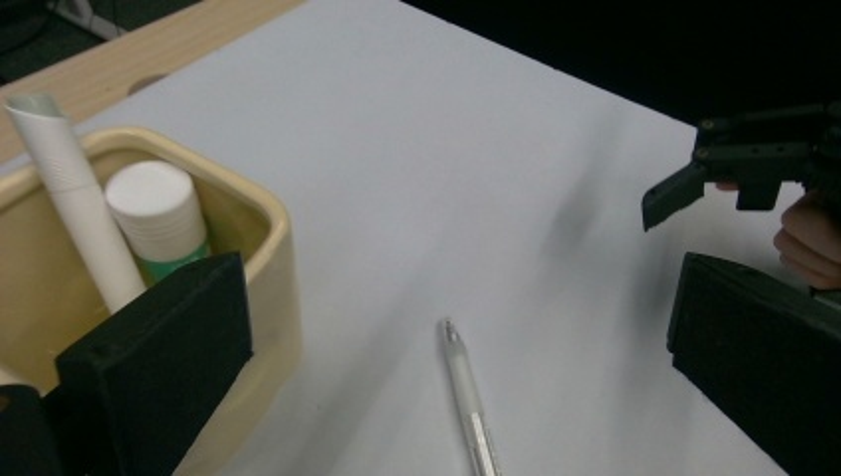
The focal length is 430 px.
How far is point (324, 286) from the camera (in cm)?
25.0
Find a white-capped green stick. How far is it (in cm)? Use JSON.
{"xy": [157, 213], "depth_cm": 13.7}
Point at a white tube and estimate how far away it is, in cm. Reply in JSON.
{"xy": [70, 199], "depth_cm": 12.9}
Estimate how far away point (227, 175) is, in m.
0.143
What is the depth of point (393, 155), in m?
0.322
